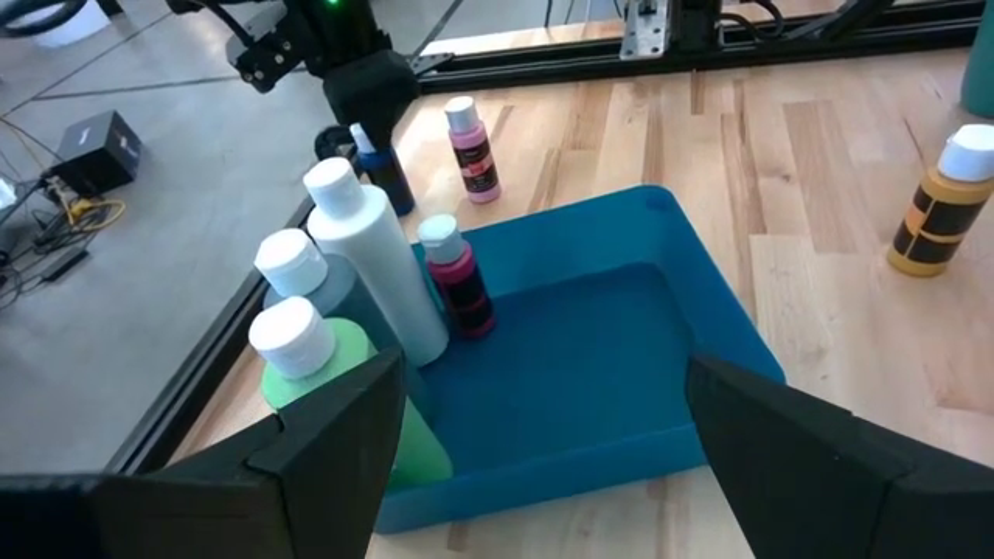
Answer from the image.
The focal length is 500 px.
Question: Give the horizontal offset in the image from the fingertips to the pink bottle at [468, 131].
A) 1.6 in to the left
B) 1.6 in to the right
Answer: A

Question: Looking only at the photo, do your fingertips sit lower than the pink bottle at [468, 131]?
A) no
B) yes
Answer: B

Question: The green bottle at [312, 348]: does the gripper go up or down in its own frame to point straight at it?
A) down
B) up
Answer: A

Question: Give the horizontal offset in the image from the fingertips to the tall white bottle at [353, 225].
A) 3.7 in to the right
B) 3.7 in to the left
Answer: B

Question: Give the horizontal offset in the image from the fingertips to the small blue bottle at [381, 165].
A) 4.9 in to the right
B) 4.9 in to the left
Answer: B

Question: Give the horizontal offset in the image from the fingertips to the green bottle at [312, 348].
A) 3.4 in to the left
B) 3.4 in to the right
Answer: A

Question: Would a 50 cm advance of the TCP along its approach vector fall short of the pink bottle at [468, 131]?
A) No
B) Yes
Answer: A

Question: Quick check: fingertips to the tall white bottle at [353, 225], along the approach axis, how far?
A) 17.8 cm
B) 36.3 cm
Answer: A

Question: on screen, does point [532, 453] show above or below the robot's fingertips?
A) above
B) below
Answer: B

